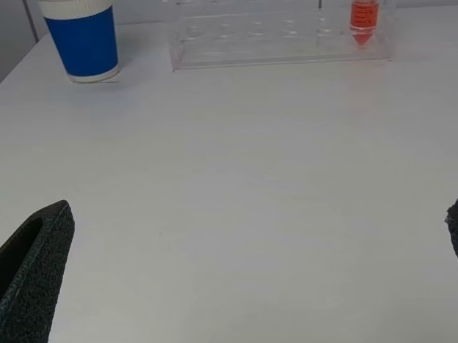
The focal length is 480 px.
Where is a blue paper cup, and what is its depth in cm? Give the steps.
Location: (76, 13)
Edge pixels: (50, 33), (114, 26)
Size in pixels = √((114 − 50)² + (33 − 26)²) = 64 px
True size ≈ 6.5 cm
Depth = focal length × true size / size in pixels = 480 × 6.5 / 64 = 48.8 cm
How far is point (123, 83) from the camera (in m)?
0.512
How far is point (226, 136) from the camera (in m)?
0.408
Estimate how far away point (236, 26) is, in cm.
53.5
